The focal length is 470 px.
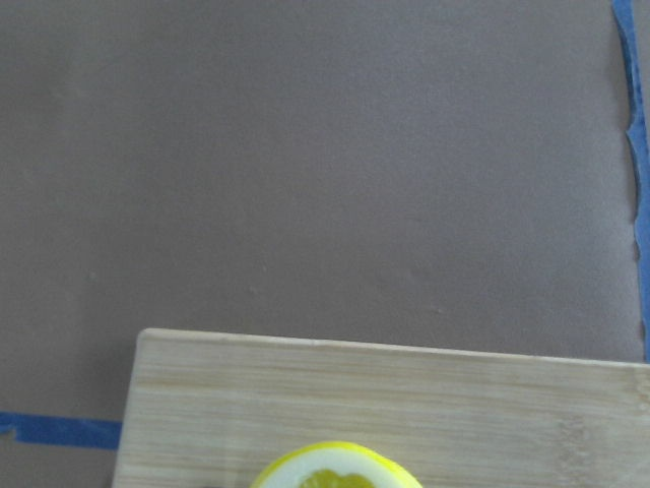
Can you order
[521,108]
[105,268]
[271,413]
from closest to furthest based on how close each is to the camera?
[271,413], [105,268], [521,108]

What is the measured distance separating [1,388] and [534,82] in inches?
10.38

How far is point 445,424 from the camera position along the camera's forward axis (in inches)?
6.53

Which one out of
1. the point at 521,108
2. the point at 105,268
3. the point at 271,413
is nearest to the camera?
the point at 271,413

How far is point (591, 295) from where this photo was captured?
0.638 ft

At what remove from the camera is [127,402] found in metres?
0.167

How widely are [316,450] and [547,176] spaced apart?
0.498 ft

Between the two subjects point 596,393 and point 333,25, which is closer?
point 596,393

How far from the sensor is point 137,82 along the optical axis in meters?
0.218

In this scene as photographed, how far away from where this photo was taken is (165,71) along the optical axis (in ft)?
0.722

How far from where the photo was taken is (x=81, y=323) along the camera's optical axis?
0.623 ft

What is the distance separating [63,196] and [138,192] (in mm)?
33

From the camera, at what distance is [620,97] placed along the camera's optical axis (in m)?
0.218

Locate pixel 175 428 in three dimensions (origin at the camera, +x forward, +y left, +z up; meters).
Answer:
(0.165, 0.053, -0.065)

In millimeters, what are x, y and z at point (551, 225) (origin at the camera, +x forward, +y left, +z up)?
(202, -97, 7)

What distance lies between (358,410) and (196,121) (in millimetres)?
142

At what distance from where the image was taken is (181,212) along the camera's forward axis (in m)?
0.203

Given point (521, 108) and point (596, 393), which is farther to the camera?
point (521, 108)

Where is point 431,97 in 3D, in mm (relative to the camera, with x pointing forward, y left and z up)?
(218, -49, 67)

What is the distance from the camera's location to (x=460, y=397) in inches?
6.62

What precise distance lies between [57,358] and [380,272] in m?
0.134

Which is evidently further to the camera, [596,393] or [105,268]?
[105,268]
